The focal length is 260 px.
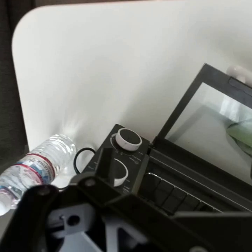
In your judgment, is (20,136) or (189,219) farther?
(20,136)

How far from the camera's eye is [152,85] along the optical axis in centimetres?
46.2

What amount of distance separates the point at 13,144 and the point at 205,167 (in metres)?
0.841

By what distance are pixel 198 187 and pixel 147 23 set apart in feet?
0.979

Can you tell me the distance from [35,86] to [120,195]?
459 mm

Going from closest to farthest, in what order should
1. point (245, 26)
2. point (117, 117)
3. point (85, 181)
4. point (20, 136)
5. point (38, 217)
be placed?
1. point (38, 217)
2. point (85, 181)
3. point (245, 26)
4. point (117, 117)
5. point (20, 136)

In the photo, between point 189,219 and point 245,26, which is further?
point 245,26

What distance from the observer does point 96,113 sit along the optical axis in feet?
1.649

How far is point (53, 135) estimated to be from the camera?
1.765 feet

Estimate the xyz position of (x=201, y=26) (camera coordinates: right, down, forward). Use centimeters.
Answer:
(12.3, -16.1, 41.2)

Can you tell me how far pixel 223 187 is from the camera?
447 mm

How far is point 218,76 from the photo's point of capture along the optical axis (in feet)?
1.197

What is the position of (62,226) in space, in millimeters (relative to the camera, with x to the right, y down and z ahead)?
(-28, 44, 114)

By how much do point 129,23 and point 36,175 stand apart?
0.948 ft

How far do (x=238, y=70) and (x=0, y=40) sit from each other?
869 millimetres

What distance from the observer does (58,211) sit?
10.7cm

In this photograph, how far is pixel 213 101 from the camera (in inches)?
15.63

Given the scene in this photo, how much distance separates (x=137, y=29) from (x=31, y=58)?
211 millimetres

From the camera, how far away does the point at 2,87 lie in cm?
97.4

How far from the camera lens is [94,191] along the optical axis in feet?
0.361

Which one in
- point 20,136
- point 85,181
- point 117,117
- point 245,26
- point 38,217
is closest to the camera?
point 38,217

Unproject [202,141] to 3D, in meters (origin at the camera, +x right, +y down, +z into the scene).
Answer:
(0.131, 0.026, 0.431)

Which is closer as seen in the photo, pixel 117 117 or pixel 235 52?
pixel 235 52
